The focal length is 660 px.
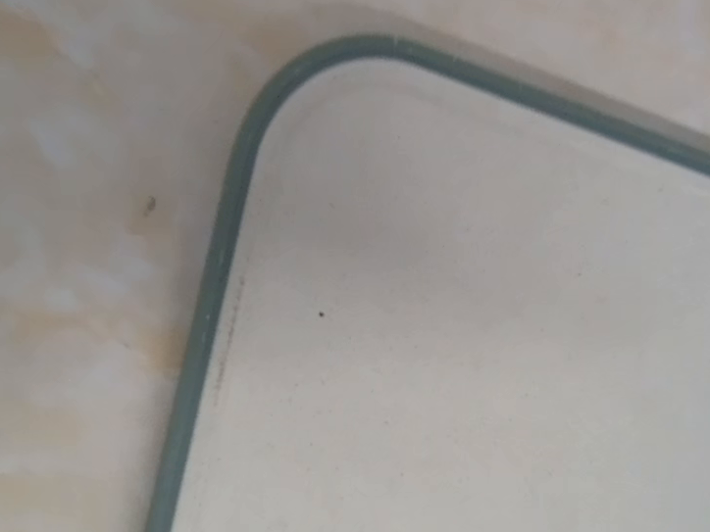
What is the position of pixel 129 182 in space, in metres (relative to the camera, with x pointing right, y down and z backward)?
(-0.052, -0.018, -0.149)

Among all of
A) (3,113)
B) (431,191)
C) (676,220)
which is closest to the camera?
(3,113)

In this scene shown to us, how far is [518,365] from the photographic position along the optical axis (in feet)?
0.58

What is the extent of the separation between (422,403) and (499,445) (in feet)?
0.08

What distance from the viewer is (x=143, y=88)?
149mm

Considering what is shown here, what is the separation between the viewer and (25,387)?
14.3 cm

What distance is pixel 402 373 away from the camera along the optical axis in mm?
167

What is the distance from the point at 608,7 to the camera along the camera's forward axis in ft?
0.61

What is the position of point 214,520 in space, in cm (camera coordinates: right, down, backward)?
(-3.3, 5.6, -15.4)

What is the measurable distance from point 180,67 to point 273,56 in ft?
0.07

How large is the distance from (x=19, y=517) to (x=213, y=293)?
0.206 ft

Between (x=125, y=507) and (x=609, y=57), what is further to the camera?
(x=609, y=57)

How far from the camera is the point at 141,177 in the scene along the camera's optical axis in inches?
5.88

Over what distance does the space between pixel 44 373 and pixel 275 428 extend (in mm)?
54

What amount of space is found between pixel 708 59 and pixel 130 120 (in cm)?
16.3

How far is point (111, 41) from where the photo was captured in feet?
0.48

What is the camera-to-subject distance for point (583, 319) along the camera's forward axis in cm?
18.2

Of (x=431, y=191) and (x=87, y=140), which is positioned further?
(x=431, y=191)

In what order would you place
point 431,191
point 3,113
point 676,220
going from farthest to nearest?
point 676,220
point 431,191
point 3,113

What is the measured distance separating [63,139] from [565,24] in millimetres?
132

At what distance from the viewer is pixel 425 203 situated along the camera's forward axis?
0.17m

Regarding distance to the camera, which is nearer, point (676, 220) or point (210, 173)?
point (210, 173)

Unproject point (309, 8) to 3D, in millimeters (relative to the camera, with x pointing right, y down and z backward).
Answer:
(-11, -59, -160)
